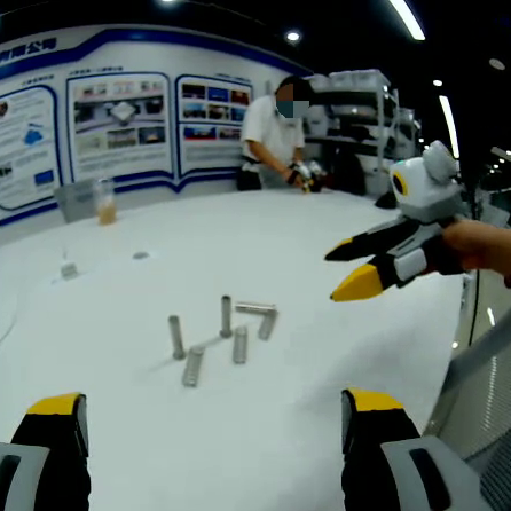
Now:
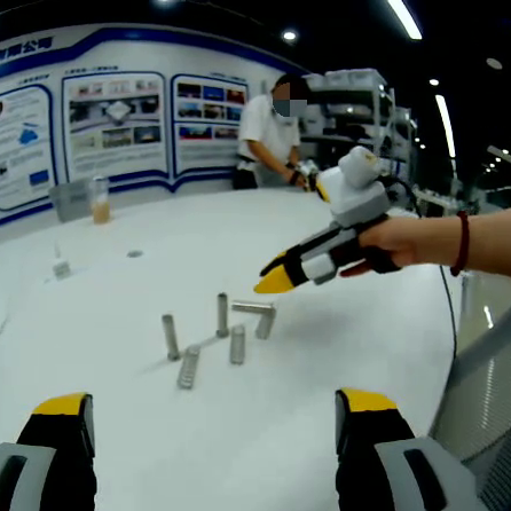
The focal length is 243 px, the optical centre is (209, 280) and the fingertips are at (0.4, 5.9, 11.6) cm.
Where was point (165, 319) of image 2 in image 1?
[171, 319]
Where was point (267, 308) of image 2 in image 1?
[269, 310]
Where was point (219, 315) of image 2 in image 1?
[223, 316]
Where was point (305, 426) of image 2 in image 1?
[306, 426]
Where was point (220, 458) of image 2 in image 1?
[221, 453]
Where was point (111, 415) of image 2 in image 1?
[117, 412]
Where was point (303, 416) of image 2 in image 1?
[304, 416]
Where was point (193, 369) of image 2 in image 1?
[197, 368]
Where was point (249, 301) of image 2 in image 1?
[251, 303]
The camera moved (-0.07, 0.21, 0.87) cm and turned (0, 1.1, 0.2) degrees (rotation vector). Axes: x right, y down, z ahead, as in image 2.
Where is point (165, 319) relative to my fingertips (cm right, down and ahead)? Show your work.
Match in image 1: (171, 319)
Lens distortion: small
With the camera's turn undone = (171, 319) rotated by (0, -1.1, -0.2) degrees = (166, 319)
Shift in x = 166 - 165 = 1 px, too small to triangulate
Estimated depth ≈ 24.1 cm
Right of the camera = (x - centre x) * depth / focal length = (165 - 209) * 24.1 / 243 = -4.4 cm
Down from the camera = (y - centre y) * depth / focal length = (319 - 280) * 24.1 / 243 = 3.9 cm
From the fingertips = (right, down, depth) - fingertips = (-4.4, 3.9, 24.1) - (0.4, 5.9, 11.6) = (-4.8, -2.0, 12.5) cm
Is that point where the fingertips would close? no
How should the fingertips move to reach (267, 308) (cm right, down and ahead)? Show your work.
Match in image 1: (269, 310)
Lens distortion: small
With the camera's turn undone = (269, 310) rotated by (0, -1.1, -0.2) degrees = (264, 310)
Shift in x = 264 - 267 = -3 px, too small to triangulate
Estimated depth ≈ 33.1 cm
Right of the camera ≈ 8.1 cm
Down from the camera ≈ 3.9 cm
From the fingertips = (right, down, depth) - fingertips = (8.1, 3.9, 33.1) - (0.4, 5.9, 11.6) = (7.7, -2.0, 21.5) cm
Is that point where the fingertips would close? no
